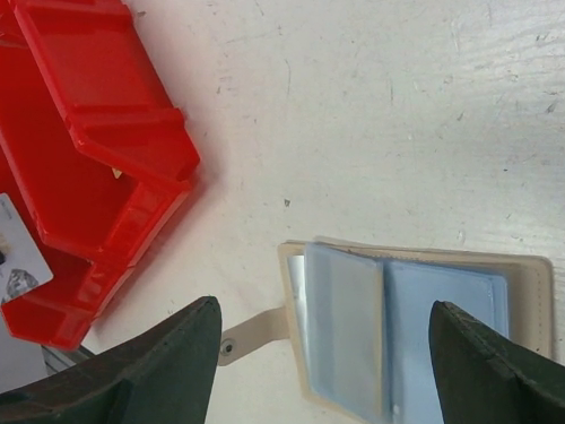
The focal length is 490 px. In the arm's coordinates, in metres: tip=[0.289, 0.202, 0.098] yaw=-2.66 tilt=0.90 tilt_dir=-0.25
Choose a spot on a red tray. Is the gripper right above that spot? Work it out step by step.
Red tray: pixel (85, 152)
Where the gripper would land: (469, 240)
Offset right in the image ≈ -0.204 m
Offset up in the image ≈ 0.028 m
Image right, in the arm's axes = (cos(yaw), sin(yaw)) = (cos(-2.66), sin(-2.66)) = (-0.886, -0.463)
Image up, in the arm's axes = (-sin(yaw), cos(yaw)) = (0.463, -0.886)
Move = offset right × image right + offset up × image up = -0.204 × (-0.886, -0.463) + 0.028 × (0.463, -0.886) = (0.194, 0.070) m
Target = tip + move = (0.289, 0.202) + (0.194, 0.070) = (0.483, 0.272) m
Length of the move = √(0.194² + 0.070²) = 0.206 m
Lined up (within 0.02 m)? 0.206 ≥ 0.02, so no
